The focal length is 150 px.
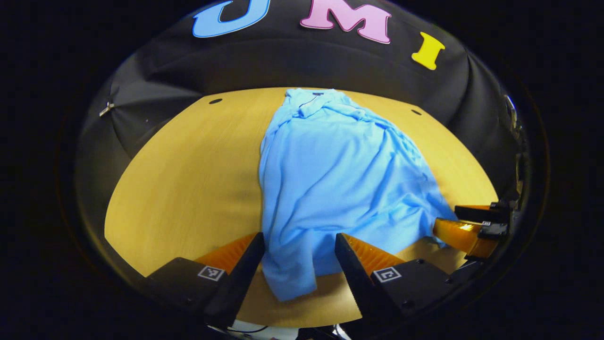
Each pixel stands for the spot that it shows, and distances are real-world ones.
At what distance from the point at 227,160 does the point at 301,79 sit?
493 mm

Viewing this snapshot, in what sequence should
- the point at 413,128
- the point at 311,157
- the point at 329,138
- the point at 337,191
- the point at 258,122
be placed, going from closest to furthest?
the point at 337,191, the point at 311,157, the point at 329,138, the point at 258,122, the point at 413,128

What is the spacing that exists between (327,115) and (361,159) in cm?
16.6

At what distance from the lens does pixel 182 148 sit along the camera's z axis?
0.24m

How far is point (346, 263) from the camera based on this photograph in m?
0.10

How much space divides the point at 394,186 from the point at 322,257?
14.6 centimetres

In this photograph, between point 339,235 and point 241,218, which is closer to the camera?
point 339,235

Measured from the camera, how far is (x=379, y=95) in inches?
21.98

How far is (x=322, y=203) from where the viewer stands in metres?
0.17

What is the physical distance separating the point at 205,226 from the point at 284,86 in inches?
23.99

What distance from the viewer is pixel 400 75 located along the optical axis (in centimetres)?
42.7

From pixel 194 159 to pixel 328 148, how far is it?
237 mm

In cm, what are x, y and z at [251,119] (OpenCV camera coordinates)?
(-12.5, -14.0, 31.6)

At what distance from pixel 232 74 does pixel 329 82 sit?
389mm

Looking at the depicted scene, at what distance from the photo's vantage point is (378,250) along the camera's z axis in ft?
0.33

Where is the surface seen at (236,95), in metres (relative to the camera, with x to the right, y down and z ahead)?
(-0.259, -0.335, 0.460)

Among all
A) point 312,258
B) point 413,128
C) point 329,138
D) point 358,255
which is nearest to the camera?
point 358,255

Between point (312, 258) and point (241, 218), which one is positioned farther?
point (241, 218)

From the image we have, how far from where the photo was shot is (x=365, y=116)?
1.075 ft

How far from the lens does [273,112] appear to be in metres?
0.35

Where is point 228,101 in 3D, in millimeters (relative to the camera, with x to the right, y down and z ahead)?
(-263, -279, 416)

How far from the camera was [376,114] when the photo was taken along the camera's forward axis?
328 mm

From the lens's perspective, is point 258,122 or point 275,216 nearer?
point 275,216
